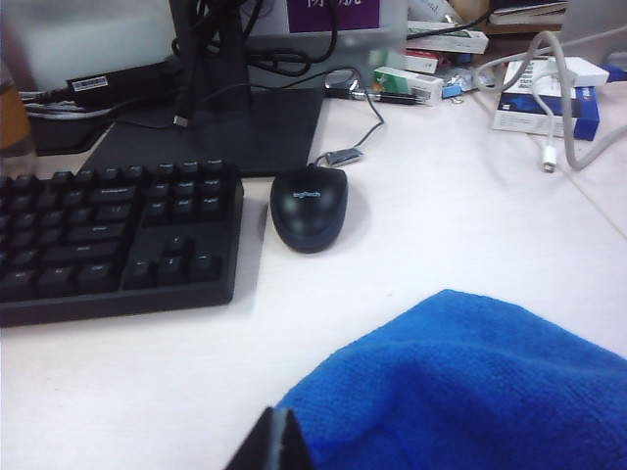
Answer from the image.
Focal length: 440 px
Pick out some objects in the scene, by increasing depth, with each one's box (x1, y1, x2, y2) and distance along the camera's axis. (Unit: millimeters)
black keyboard: [0, 161, 243, 327]; 311 mm
black computer mouse: [270, 164, 348, 253]; 325 mm
white charging cable: [531, 71, 556, 172]; 402 mm
plastic bottle: [0, 61, 36, 177]; 421 mm
blue and white box: [493, 61, 600, 141]; 462 mm
black monitor stand: [85, 0, 323, 176]; 486 mm
white power adapter: [546, 57, 609, 87]; 496 mm
green and white box: [374, 67, 444, 106]; 536 mm
black power adapter: [35, 61, 179, 108]; 546 mm
black pen: [325, 87, 425, 106]; 582 mm

